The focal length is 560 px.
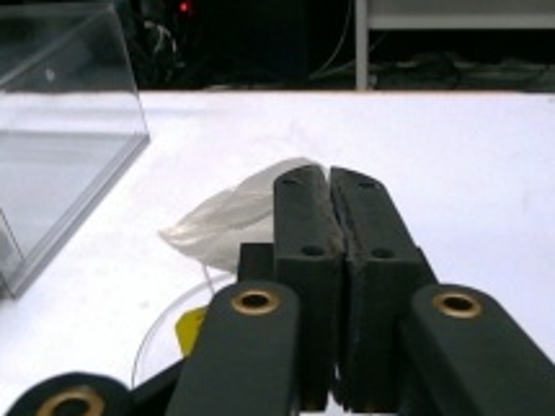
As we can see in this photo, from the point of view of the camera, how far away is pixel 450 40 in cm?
215.4

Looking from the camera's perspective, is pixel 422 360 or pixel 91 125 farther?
pixel 91 125

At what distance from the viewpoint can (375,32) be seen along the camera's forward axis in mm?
2108

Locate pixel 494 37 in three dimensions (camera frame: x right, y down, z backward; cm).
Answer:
(82.2, -64.6, -210.4)

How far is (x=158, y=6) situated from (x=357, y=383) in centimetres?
209.4

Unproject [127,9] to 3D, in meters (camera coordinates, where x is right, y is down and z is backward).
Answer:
(-0.496, -0.660, -1.844)

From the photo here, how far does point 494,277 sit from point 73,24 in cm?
32.6

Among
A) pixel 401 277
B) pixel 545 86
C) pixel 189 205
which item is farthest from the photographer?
pixel 545 86

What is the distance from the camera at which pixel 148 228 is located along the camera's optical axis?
14.24 inches

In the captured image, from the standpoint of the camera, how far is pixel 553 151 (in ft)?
1.264

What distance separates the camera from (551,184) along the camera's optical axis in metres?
0.355

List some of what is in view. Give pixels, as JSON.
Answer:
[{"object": "tea bag", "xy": [249, 218]}, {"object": "hanging tag", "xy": [192, 329]}]

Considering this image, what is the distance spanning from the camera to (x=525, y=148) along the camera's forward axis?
0.393m

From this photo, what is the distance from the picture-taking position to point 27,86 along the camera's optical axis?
1.033 feet

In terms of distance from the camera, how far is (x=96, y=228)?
0.367 metres

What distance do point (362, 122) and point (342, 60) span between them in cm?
168.6

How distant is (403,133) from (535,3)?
1544 millimetres
